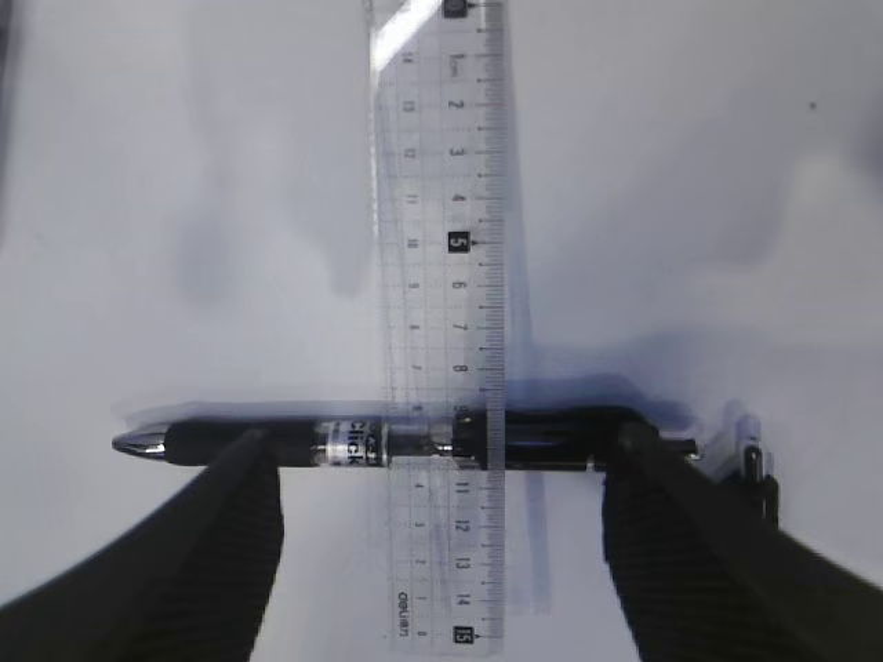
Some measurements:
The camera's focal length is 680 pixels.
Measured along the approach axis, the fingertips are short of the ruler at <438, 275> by 4.7cm.
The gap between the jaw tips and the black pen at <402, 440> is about 5.2cm.
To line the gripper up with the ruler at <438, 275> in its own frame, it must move 1.4cm up.
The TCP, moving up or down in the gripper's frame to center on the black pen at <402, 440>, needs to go 2.9cm down.
